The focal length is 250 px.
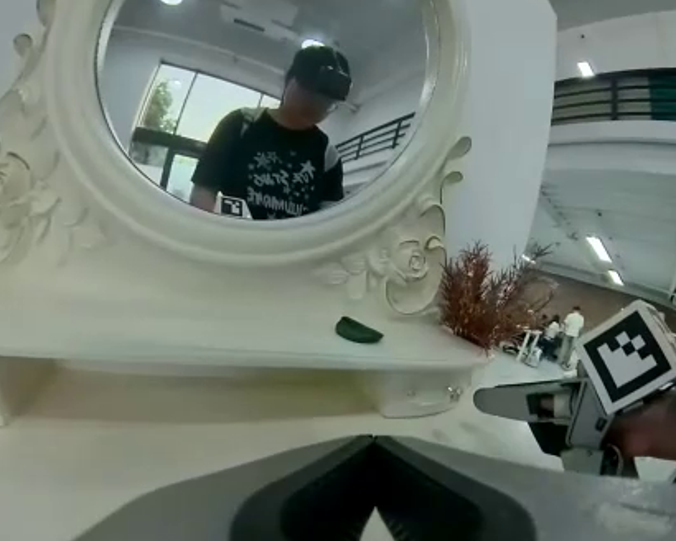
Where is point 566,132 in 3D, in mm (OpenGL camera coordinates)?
(1877, 1279, -1519)

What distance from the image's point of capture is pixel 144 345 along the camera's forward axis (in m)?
0.157

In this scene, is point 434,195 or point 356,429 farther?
point 434,195

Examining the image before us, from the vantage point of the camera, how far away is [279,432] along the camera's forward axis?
8.23 inches

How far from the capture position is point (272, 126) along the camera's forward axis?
0.294 m

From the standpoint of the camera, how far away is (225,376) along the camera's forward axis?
0.272m

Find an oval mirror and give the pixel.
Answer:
(269, 68)

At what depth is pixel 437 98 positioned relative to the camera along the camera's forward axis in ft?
1.107

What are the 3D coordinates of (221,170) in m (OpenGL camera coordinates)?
(-0.134, 0.117, -0.276)

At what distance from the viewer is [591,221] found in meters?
2.163

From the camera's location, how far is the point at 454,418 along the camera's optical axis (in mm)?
283

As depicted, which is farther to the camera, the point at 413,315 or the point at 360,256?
the point at 413,315

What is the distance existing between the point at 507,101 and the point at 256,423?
0.747 m

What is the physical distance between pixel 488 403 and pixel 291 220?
29.6 cm

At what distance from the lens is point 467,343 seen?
34.2 cm

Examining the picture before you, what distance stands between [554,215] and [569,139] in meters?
1.368

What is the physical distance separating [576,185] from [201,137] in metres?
3.057

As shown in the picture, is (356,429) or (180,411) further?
(356,429)
